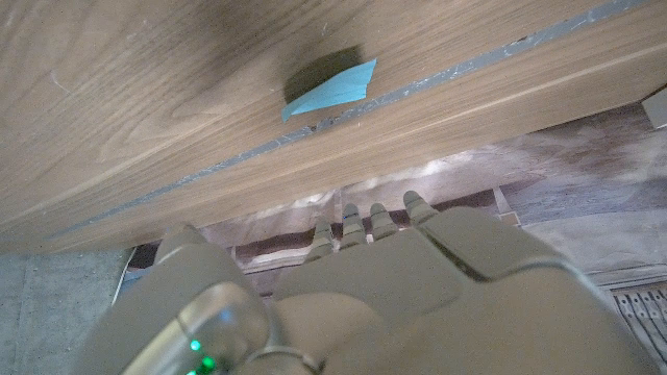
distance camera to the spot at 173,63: 157 mm
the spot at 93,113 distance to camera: 188 mm
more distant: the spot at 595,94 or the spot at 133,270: the spot at 133,270
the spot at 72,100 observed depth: 173 mm
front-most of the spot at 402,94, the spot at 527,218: the spot at 402,94
